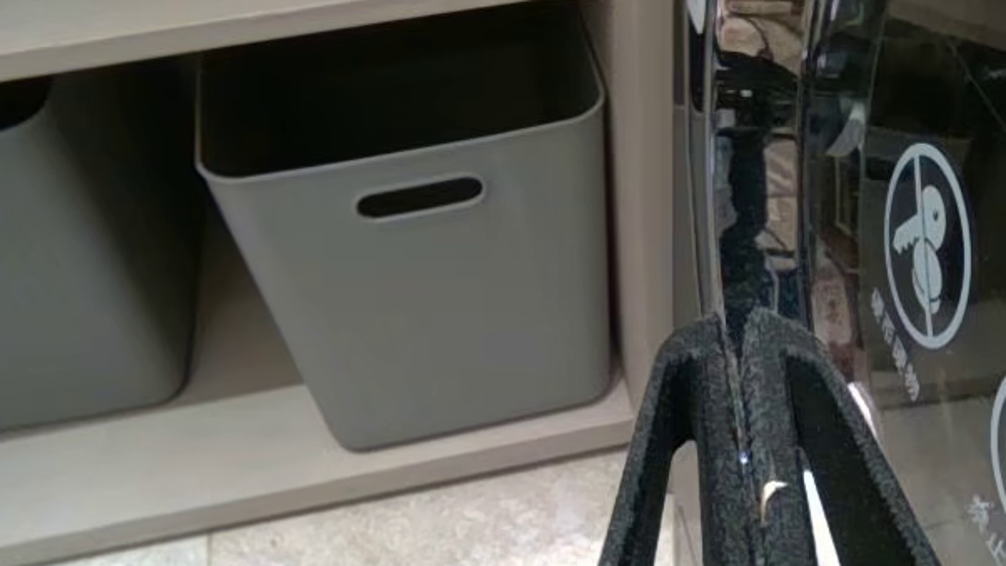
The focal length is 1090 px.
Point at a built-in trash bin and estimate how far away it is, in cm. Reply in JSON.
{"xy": [447, 344], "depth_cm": 80.2}
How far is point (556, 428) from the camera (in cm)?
89.4
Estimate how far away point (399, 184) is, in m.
0.676
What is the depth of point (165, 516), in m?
0.857
